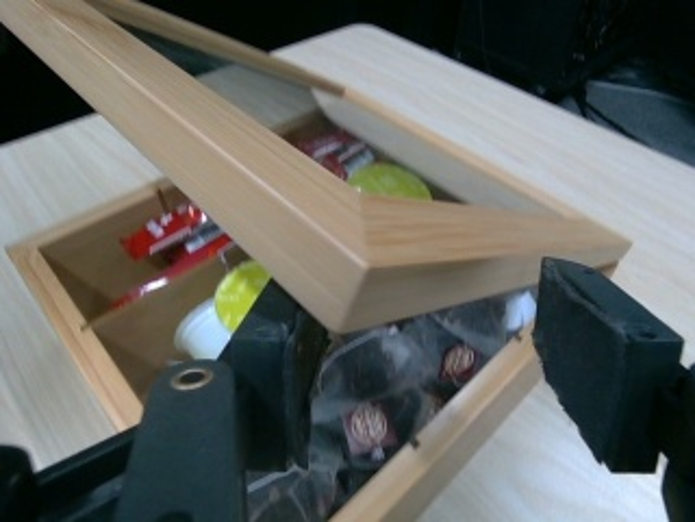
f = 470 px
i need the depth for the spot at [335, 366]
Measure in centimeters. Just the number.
20.3
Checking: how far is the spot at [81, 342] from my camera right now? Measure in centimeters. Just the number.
21.7
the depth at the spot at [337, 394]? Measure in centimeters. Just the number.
20.1
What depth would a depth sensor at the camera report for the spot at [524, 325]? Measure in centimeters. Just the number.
23.4
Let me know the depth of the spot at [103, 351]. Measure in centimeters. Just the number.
21.3
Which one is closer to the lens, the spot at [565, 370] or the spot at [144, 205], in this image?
spot at [565, 370]
